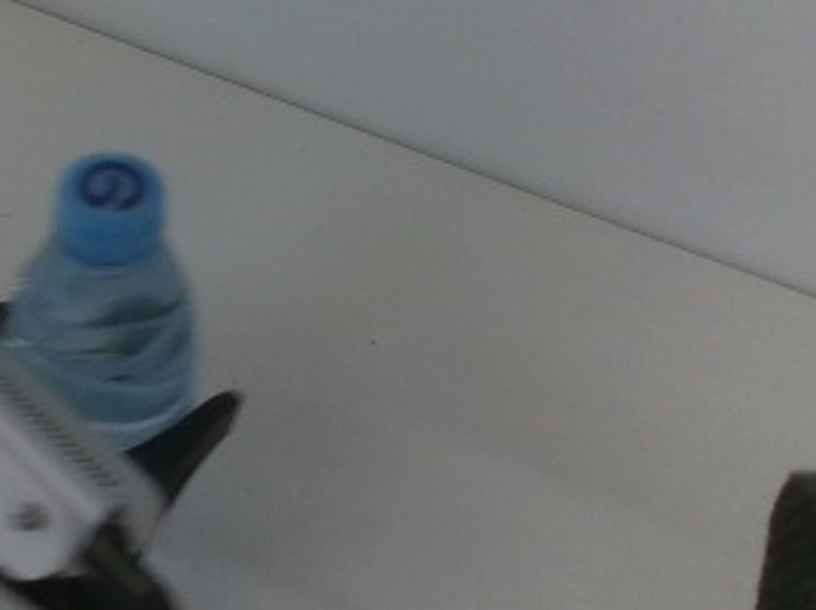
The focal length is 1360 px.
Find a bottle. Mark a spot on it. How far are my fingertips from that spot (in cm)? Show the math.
Where the fingertips would meet: pixel (330, 586), depth ≈ 11.9 cm
Bottle: pixel (101, 306), depth ≈ 41.3 cm
Ahead = object depth - fingertip depth = 41.3 - 11.9 = 29.4 cm
Right of the fingertips ≈ -5.1 cm
Down from the fingertips ≈ -0.5 cm
Distance = sqrt(ahead^2 + right^2 + down^2) = sqrt(29.4^2 + (-5.1)^2 + (-0.5)^2) = 29.8 cm
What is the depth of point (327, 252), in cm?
59.0
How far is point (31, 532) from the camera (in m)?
0.338
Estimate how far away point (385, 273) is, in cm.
58.3
